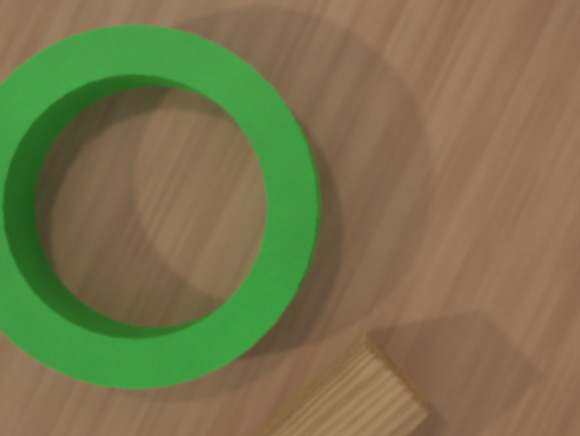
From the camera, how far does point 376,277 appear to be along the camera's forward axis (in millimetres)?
265

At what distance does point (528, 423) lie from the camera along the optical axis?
26.1 centimetres

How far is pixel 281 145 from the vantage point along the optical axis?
243 mm

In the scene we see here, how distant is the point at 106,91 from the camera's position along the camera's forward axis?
10.44 inches

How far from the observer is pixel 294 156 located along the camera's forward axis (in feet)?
0.80

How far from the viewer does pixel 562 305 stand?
260mm

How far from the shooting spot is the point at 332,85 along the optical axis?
26.5 centimetres
